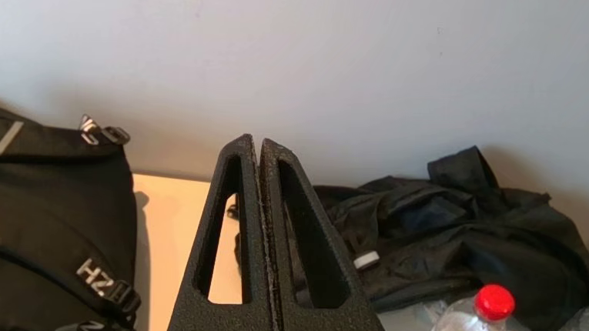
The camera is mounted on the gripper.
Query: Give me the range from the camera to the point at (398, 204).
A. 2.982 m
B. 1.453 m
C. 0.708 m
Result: C
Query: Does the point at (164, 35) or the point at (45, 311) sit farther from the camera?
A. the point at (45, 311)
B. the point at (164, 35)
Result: B
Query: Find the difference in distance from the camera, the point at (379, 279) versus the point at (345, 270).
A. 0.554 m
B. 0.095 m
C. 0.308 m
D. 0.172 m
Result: A
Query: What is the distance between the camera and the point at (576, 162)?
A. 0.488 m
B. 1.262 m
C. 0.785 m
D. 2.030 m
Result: C
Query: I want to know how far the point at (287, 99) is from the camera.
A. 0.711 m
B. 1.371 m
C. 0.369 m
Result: A
